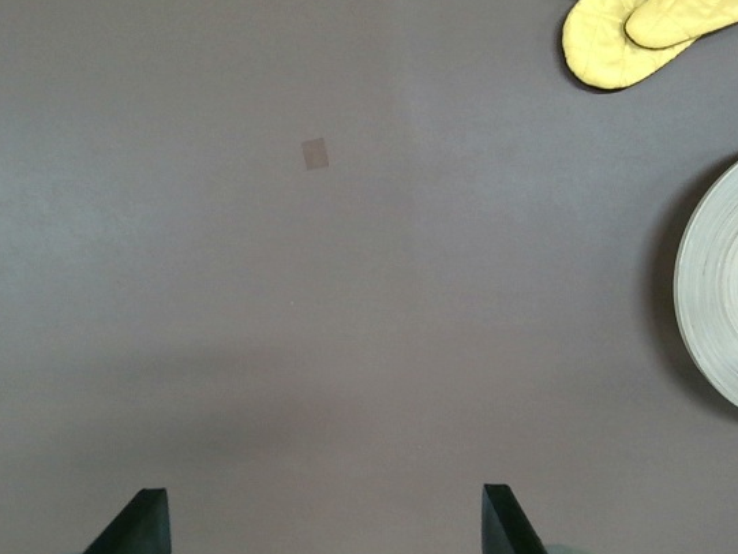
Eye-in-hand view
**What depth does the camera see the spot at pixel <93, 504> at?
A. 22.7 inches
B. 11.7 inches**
A

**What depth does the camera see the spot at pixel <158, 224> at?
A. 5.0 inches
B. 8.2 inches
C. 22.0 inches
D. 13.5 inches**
C

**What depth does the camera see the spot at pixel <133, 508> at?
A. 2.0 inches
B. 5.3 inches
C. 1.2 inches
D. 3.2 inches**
B

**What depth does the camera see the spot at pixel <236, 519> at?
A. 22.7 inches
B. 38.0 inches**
A

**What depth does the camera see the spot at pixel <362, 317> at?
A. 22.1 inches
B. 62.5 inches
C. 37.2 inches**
A

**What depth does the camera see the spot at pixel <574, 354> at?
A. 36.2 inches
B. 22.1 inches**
B

